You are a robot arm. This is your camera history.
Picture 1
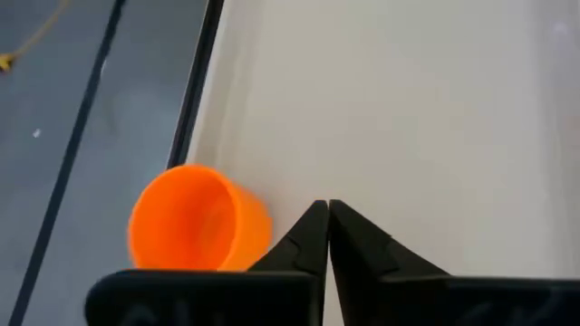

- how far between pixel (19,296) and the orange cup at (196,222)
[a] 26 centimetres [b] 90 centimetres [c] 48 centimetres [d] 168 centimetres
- [d] 168 centimetres
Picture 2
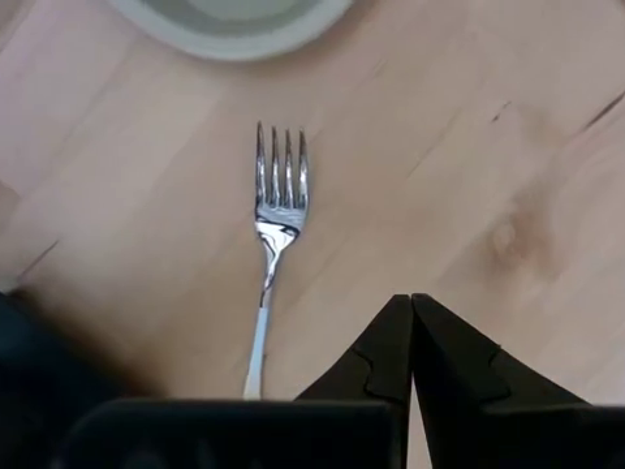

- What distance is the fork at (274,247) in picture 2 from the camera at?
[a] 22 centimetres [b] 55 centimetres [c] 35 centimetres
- [a] 22 centimetres
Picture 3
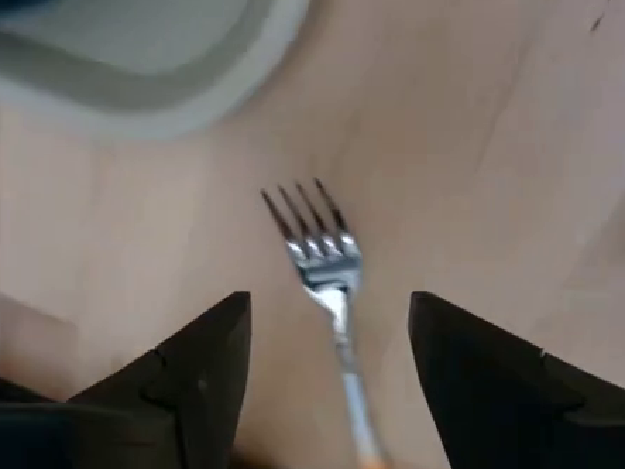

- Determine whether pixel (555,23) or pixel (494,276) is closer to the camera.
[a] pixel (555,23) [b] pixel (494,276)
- [a] pixel (555,23)
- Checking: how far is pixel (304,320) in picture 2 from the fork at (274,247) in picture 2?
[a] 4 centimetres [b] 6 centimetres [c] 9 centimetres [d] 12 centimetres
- [a] 4 centimetres
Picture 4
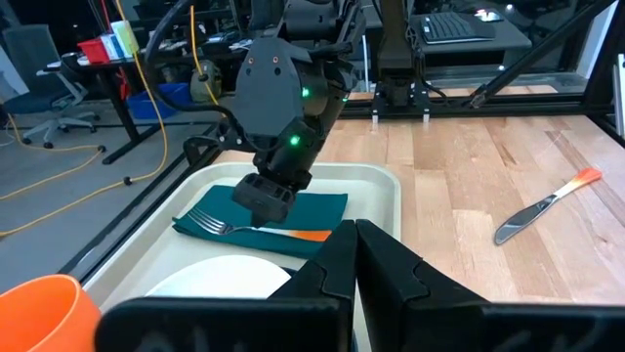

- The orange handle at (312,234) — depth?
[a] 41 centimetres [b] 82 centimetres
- [a] 41 centimetres
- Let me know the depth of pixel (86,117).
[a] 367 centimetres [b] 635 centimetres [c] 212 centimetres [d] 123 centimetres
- [a] 367 centimetres
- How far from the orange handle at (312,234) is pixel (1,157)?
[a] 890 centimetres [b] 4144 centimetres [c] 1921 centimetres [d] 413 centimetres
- [d] 413 centimetres
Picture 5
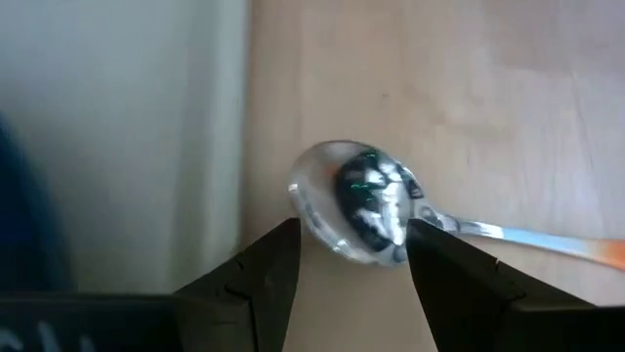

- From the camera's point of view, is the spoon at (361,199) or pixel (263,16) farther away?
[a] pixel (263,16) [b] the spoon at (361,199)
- [a] pixel (263,16)
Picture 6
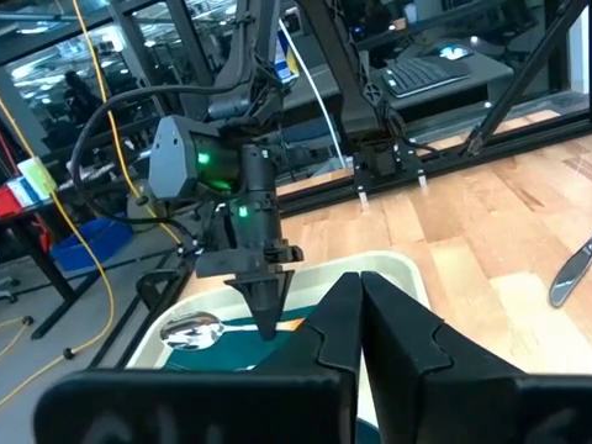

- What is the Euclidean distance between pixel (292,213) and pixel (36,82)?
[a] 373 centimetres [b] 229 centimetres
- [a] 373 centimetres
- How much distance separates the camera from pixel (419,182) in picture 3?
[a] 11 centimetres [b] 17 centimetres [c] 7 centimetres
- [b] 17 centimetres
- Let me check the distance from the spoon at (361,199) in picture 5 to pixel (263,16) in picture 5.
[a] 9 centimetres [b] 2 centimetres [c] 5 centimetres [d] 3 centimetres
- [a] 9 centimetres
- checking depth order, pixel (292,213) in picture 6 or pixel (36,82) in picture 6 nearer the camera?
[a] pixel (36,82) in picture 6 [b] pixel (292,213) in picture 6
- [b] pixel (292,213) in picture 6
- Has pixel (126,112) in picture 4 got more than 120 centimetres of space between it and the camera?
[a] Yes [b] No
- [a] Yes
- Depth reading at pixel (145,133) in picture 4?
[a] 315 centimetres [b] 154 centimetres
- [a] 315 centimetres
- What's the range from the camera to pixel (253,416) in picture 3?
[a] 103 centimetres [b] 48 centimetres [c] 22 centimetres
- [c] 22 centimetres
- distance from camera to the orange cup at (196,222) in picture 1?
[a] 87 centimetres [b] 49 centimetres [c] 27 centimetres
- [c] 27 centimetres
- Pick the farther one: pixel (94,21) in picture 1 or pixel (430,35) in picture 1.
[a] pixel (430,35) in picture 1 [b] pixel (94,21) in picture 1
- [b] pixel (94,21) in picture 1
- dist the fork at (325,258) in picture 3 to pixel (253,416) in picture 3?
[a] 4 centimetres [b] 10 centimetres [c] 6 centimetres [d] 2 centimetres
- [b] 10 centimetres
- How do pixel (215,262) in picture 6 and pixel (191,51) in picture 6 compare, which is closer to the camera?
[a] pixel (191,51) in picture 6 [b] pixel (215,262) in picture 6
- [b] pixel (215,262) in picture 6
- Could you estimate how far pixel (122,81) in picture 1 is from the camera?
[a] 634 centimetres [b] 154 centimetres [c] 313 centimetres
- [b] 154 centimetres
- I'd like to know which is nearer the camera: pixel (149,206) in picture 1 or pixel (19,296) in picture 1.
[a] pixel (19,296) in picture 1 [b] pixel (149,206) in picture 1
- [b] pixel (149,206) in picture 1
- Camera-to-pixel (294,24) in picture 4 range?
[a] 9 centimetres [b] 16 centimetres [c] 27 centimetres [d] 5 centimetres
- [c] 27 centimetres
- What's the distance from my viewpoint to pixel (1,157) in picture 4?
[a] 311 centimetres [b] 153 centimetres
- [a] 311 centimetres
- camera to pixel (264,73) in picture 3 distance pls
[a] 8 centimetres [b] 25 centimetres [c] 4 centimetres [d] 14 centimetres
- [d] 14 centimetres
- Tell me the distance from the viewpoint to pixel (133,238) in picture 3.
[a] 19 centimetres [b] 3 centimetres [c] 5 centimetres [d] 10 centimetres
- [a] 19 centimetres
